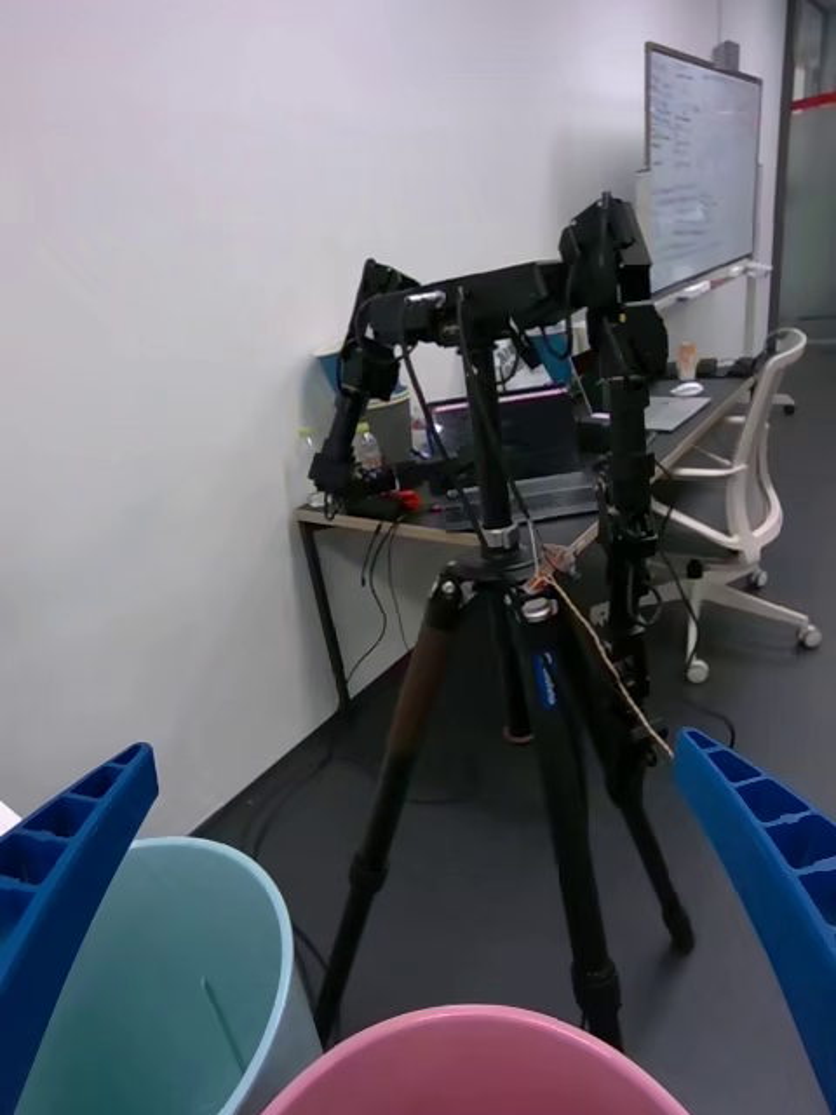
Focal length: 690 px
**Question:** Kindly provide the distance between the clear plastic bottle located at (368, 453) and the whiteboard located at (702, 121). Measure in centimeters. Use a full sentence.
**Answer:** The clear plastic bottle located at (368, 453) and the whiteboard located at (702, 121) are 256.6 cm apart.

